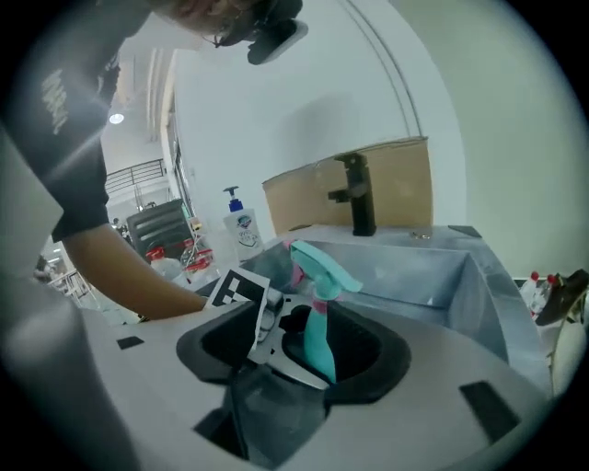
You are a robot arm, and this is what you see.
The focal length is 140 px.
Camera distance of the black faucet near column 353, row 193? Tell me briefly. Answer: Maybe 19.1 centimetres.
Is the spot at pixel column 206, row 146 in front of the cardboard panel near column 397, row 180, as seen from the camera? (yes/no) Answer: no
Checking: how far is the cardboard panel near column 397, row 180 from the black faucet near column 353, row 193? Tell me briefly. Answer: Best guess: 19.3 centimetres.
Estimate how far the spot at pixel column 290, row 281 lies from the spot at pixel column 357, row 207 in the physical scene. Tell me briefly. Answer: 28.4 centimetres
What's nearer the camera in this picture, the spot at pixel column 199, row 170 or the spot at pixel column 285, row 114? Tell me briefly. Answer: The spot at pixel column 285, row 114 is nearer.
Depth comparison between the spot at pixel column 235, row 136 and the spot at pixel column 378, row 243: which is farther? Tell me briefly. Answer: My answer is the spot at pixel column 235, row 136.
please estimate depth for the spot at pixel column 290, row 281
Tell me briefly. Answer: The camera is 41.2 centimetres from the spot at pixel column 290, row 281.
